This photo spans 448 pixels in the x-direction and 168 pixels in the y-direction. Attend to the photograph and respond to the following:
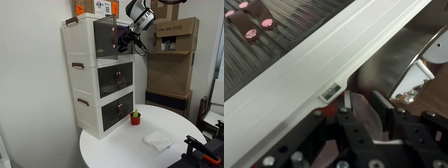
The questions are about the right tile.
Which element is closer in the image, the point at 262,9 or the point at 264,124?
the point at 264,124

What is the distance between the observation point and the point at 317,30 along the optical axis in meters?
0.206

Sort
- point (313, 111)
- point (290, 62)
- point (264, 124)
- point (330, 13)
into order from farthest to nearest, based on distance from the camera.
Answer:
1. point (330, 13)
2. point (290, 62)
3. point (264, 124)
4. point (313, 111)

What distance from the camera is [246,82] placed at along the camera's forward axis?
0.183 m

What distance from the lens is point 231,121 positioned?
0.519ft

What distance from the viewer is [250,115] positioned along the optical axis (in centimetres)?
16.0

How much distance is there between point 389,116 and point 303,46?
0.120 m

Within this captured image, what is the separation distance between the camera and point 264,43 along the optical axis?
0.215 metres

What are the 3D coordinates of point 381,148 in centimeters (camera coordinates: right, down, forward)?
(2.5, 3.5, 9.4)

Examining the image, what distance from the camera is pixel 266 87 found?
0.569 feet

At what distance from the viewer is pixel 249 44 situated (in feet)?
0.722

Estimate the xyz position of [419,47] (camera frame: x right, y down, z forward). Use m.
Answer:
(0.094, -0.042, 0.199)

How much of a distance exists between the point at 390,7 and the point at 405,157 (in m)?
0.180

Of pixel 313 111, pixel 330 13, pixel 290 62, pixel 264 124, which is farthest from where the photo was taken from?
pixel 330 13

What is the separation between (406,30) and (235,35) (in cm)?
23.2

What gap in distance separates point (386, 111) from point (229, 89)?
163 mm

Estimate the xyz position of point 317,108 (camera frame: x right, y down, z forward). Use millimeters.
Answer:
(-18, 23, 163)

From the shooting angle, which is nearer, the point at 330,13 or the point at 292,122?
the point at 292,122

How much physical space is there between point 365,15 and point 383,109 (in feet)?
0.397

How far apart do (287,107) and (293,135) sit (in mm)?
66

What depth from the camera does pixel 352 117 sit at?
0.119m

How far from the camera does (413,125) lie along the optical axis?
0.348ft
